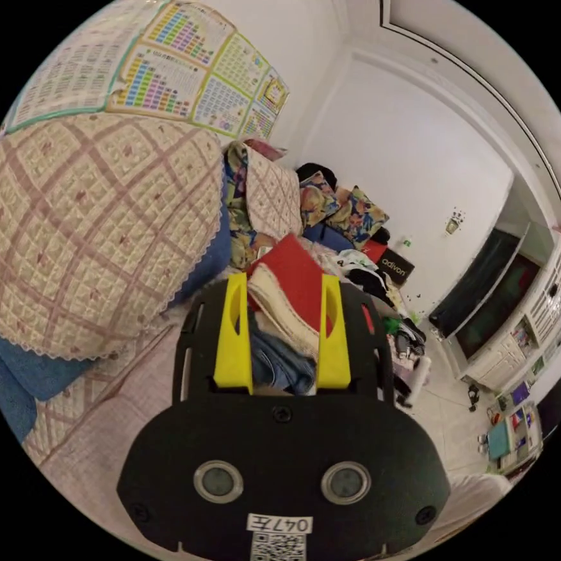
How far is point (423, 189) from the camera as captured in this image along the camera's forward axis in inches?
61.38

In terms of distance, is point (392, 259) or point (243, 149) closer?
point (243, 149)

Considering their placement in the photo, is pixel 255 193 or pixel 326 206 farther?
pixel 326 206

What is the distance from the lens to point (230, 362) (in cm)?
7.0

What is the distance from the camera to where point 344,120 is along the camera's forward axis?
1.49 m

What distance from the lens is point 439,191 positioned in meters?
1.50

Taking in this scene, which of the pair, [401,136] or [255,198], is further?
[401,136]

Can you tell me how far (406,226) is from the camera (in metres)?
1.84

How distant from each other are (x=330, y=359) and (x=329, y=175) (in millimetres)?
2126

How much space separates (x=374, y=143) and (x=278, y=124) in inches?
44.63

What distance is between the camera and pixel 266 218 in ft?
3.99

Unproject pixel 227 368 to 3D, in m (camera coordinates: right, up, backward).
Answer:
(-0.022, -0.036, -0.068)

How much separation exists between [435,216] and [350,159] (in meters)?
1.29

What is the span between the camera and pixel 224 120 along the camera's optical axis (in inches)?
33.56

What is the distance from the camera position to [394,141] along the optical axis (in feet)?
4.63

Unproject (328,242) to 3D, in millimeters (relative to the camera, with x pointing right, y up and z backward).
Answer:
(518, 407, -1861)

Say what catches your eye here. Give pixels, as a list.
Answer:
- TV cabinet (508,308)
- quilted checked cushion (84,232)

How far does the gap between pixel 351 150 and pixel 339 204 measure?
71.4 centimetres
